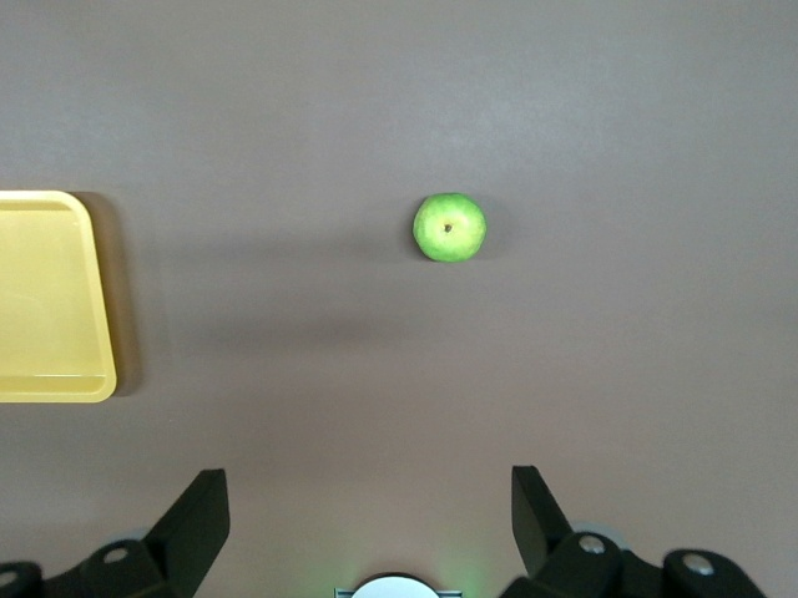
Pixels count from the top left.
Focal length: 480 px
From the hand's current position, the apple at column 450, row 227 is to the right.
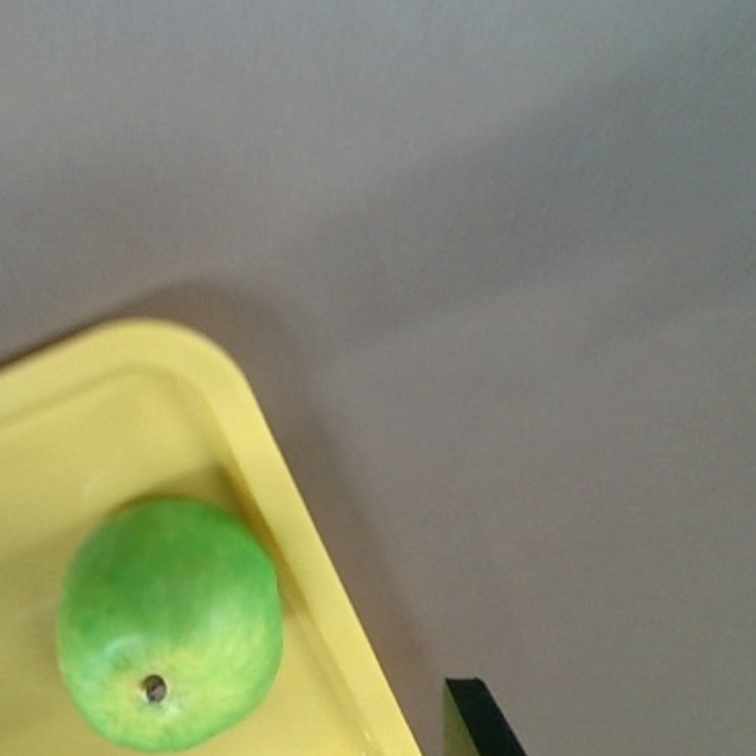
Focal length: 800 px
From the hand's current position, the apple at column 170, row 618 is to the left.
